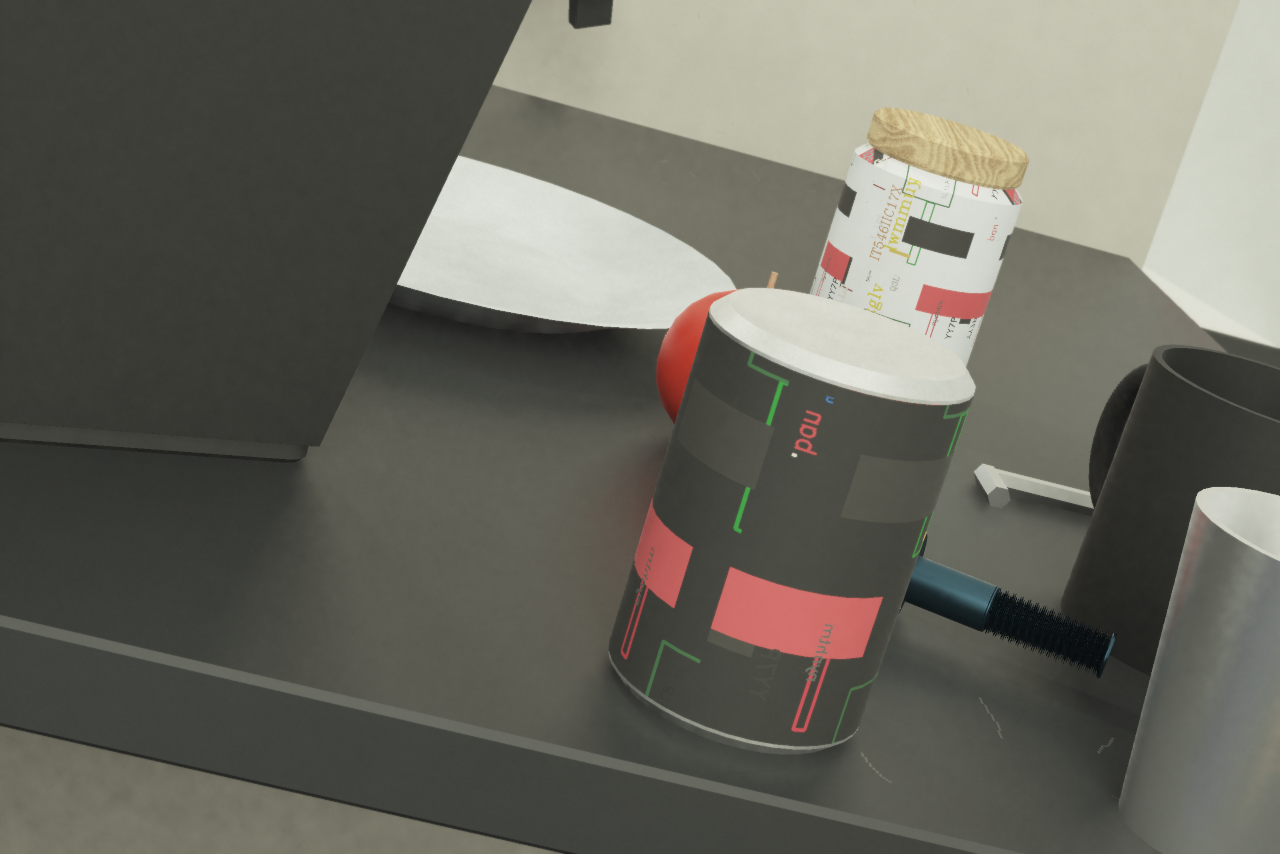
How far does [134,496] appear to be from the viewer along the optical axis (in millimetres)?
613

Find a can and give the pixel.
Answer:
(787, 520)

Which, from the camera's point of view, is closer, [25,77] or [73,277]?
[25,77]

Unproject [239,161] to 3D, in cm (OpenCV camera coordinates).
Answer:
(-10.9, -7.2, 57.9)

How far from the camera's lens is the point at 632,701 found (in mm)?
577

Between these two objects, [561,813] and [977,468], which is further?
[977,468]

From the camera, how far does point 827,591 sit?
0.551 meters

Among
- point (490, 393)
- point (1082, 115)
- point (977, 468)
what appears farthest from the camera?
point (1082, 115)

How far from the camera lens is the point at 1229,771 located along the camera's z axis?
0.563 meters

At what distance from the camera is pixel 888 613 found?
56.8 centimetres

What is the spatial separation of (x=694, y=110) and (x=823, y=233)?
20.9 centimetres

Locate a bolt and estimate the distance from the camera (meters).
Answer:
(1004, 615), 0.671 meters

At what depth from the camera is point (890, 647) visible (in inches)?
26.22

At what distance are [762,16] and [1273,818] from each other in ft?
3.016

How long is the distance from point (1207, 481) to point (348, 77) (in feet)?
1.012

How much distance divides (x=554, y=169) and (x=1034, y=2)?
392 mm

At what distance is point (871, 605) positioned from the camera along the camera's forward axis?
1.837ft

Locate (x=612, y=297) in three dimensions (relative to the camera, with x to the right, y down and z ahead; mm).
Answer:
(-12, -58, 956)

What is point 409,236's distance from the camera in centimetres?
61.9
